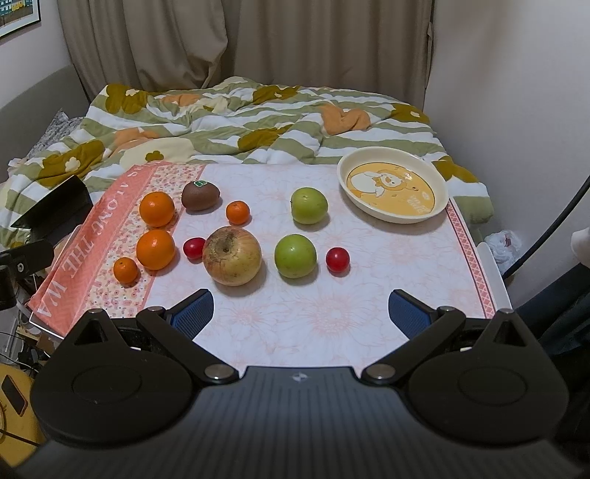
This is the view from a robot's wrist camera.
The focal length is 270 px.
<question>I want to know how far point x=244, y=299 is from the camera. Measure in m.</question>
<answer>0.325 meters</answer>
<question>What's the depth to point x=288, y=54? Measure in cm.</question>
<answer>131.8 centimeters</answer>
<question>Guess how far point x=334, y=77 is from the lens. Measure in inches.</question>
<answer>55.0 inches</answer>
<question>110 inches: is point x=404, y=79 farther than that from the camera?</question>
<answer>no</answer>
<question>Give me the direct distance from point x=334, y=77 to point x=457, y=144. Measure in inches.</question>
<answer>30.7 inches</answer>
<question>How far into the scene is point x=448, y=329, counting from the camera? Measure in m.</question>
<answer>0.073 meters</answer>
